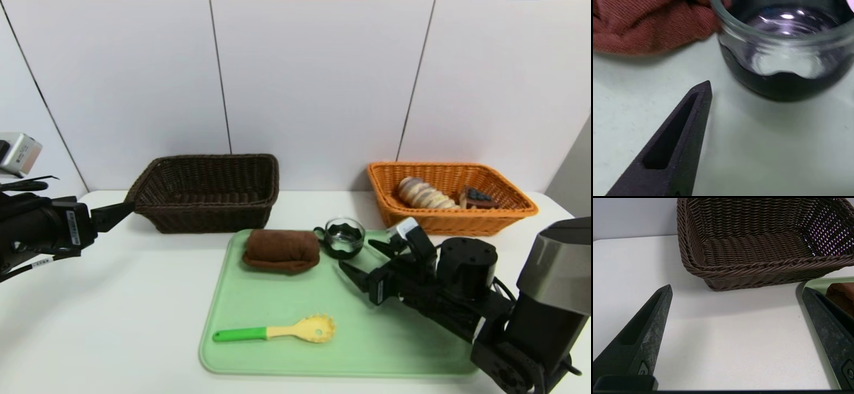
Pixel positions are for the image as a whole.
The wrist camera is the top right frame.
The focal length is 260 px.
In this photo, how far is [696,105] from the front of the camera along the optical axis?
4.16 inches

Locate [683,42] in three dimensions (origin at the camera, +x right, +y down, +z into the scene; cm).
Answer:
(-2.3, -3.4, 16.5)

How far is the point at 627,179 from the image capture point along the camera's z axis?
2.94 inches

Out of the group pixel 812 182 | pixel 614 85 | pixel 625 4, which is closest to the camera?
pixel 812 182

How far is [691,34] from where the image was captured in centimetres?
16.4

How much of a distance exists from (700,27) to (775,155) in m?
0.091

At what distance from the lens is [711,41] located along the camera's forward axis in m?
0.176

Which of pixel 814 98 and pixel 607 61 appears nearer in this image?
pixel 814 98

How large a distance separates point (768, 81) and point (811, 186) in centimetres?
5.2

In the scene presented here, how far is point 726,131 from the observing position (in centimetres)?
13.4

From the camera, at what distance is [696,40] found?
179 millimetres

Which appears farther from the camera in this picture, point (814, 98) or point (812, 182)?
point (814, 98)

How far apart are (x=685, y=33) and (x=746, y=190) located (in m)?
0.096

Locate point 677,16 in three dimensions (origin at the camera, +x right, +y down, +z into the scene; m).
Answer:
(-0.024, -0.045, 0.150)

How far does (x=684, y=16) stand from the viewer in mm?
153

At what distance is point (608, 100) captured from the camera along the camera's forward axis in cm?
15.7

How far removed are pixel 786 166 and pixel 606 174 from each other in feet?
0.271
